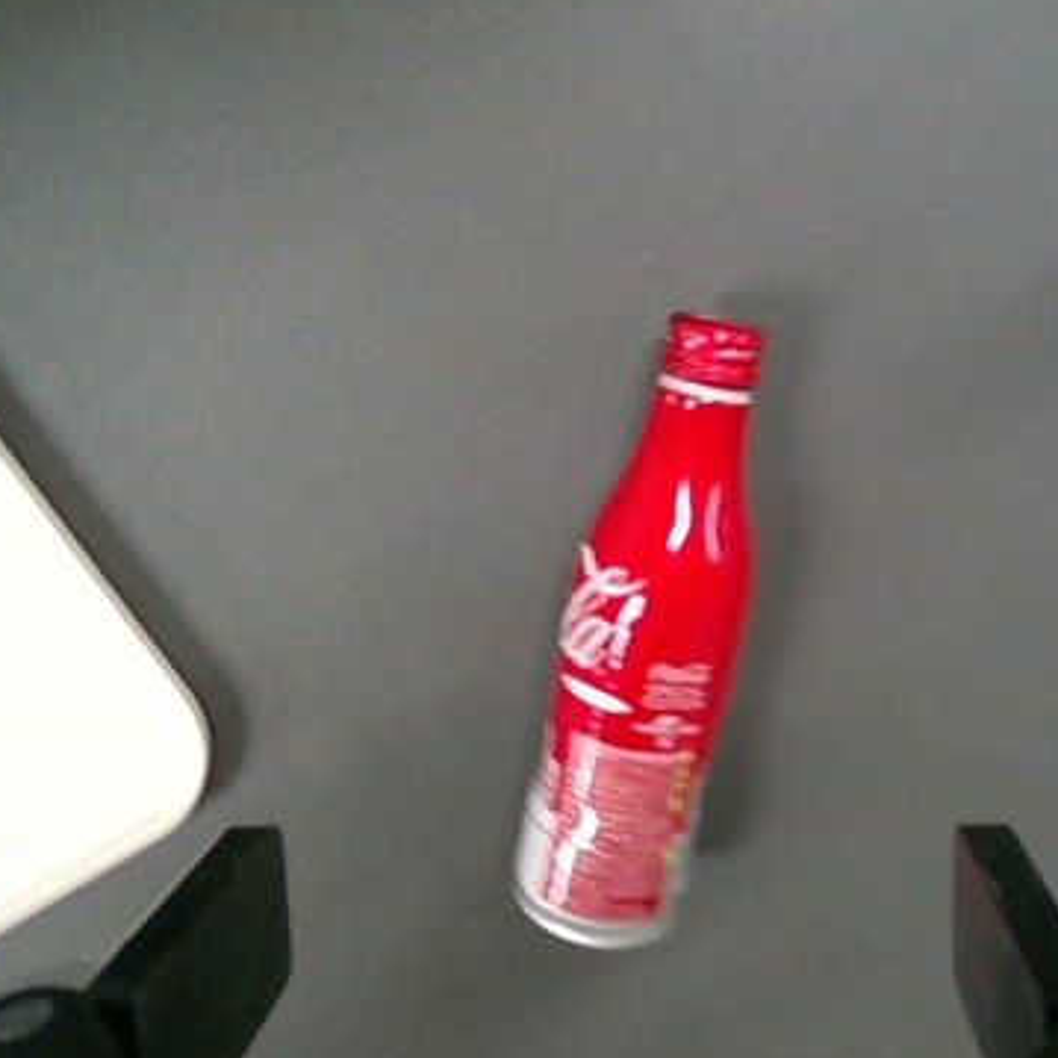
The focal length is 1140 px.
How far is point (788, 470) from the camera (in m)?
0.354
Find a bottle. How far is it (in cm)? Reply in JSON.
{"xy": [640, 679], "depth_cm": 30.1}
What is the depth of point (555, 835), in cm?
31.8
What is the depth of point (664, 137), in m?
0.333
